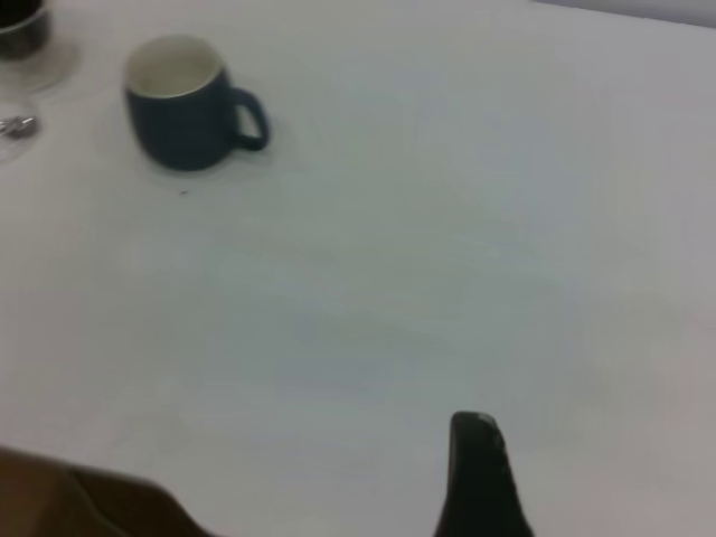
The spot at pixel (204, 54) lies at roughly 568 millimeters from the camera.
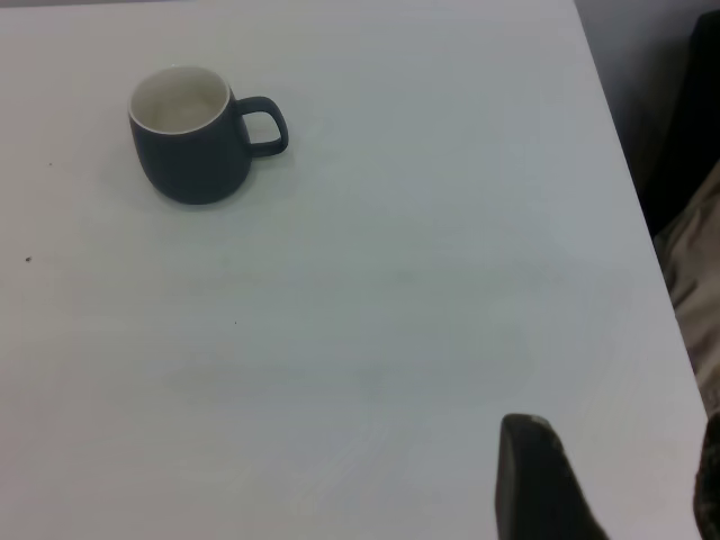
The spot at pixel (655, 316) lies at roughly 530 millimeters from the camera.
